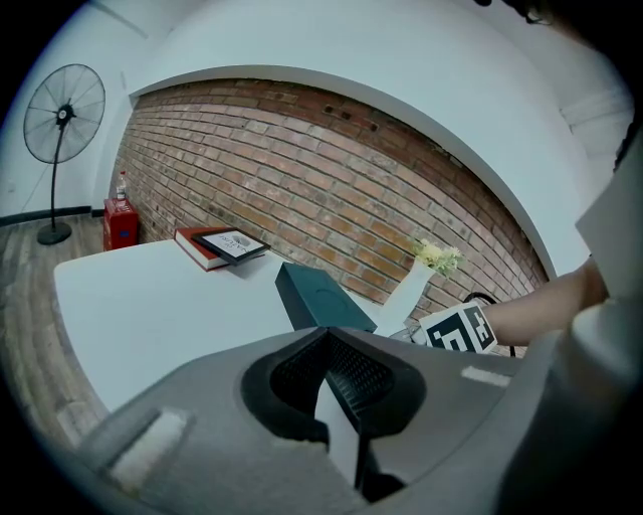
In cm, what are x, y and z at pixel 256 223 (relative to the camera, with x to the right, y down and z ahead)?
(-27.9, -12.7, 59.1)

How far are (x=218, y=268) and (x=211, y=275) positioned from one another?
3.7 cm

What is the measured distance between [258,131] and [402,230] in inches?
28.52

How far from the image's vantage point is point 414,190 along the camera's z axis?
19.93 inches

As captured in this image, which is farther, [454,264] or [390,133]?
[390,133]

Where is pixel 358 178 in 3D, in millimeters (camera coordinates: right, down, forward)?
(126, -281, 521)

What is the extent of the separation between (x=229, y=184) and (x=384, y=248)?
707mm

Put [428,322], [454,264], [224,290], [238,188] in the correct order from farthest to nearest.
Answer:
[238,188], [454,264], [224,290], [428,322]

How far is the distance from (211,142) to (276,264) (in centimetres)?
69.3

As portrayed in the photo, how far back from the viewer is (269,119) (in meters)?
0.498

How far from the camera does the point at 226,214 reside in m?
0.597

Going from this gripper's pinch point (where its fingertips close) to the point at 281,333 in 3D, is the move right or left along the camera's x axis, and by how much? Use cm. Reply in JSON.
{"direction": "left", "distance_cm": 8.8}

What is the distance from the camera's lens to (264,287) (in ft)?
1.222

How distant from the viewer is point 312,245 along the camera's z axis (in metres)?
0.586

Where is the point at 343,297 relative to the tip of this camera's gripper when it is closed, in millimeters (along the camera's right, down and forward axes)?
(39, 53, 257)

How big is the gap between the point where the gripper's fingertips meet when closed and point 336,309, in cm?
20.1

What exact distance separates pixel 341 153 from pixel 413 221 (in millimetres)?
379

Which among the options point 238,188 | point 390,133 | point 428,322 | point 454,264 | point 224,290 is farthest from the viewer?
point 238,188

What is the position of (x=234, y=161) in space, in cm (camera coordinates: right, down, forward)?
(-39.2, -40.8, 54.8)

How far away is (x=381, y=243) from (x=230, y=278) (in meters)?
0.509

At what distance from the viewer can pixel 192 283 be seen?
248mm

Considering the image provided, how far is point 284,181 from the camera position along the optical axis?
54.8cm

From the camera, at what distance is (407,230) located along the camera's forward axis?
0.539 metres

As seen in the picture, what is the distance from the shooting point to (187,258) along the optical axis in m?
0.299

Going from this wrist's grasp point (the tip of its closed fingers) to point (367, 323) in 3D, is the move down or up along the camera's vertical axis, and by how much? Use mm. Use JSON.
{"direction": "down", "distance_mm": 93}

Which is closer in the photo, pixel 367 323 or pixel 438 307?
pixel 367 323

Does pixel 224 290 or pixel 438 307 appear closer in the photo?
pixel 224 290
